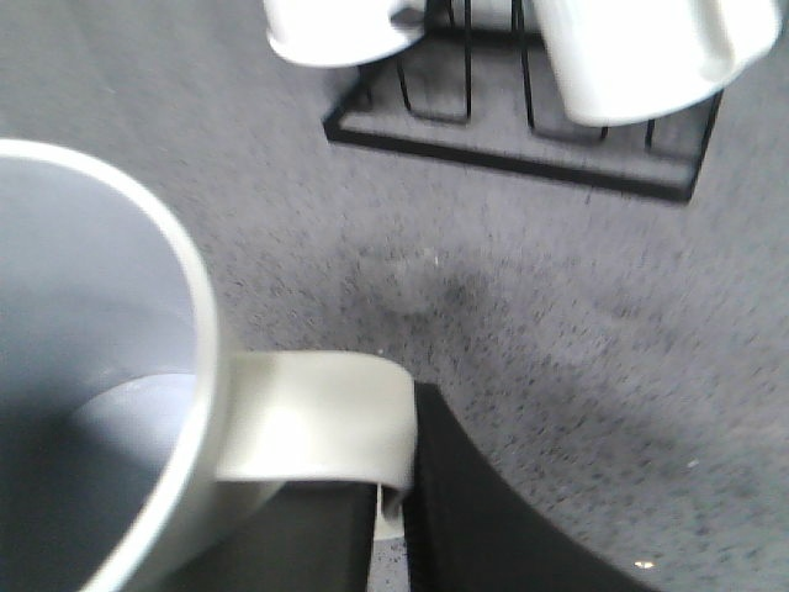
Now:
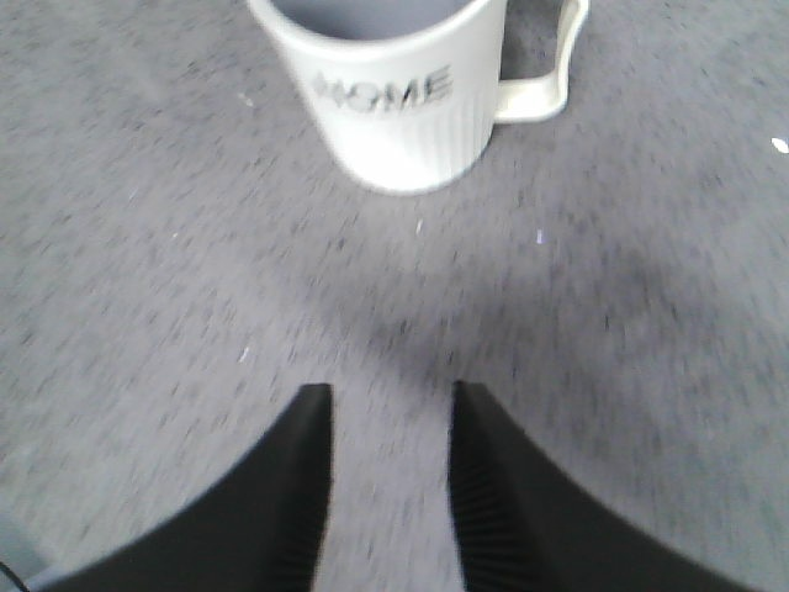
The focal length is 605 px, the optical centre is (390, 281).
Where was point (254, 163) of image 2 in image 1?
out of view
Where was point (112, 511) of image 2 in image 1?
out of view
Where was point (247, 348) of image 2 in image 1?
out of view
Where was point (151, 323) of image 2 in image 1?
out of view
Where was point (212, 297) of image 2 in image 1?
out of view
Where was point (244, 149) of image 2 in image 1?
out of view
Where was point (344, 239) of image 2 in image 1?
out of view
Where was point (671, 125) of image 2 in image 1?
hidden
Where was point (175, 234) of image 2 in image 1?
out of view
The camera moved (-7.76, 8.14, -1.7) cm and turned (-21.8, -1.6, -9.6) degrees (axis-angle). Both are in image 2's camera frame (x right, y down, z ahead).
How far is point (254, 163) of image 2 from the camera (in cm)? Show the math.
In image 1: out of view, so can't triangulate
Estimated depth ≈ 29.3 cm
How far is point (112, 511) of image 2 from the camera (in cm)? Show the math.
In image 1: out of view, so can't triangulate
Estimated depth ≈ 25.1 cm
